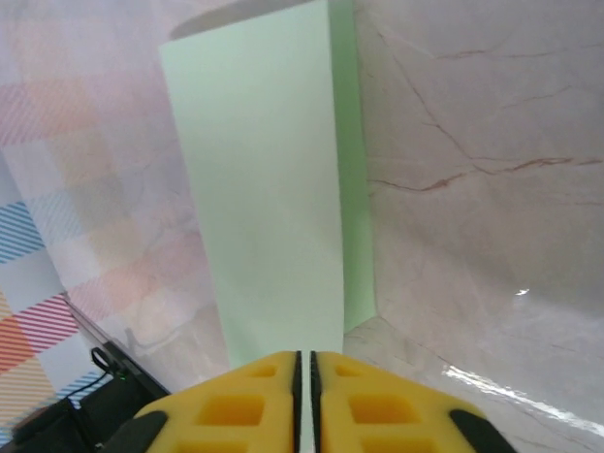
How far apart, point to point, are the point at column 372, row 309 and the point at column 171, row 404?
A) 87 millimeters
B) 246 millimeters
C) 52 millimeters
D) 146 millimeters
A)
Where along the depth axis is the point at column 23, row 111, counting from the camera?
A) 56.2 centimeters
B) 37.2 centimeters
B)
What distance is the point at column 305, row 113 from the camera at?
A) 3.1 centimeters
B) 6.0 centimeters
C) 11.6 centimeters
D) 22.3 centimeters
C)
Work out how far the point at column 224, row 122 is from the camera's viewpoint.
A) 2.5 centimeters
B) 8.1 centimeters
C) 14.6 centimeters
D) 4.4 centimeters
C)
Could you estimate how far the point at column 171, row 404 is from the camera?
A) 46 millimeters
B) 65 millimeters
B)
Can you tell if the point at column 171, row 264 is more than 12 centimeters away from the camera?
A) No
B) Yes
B)
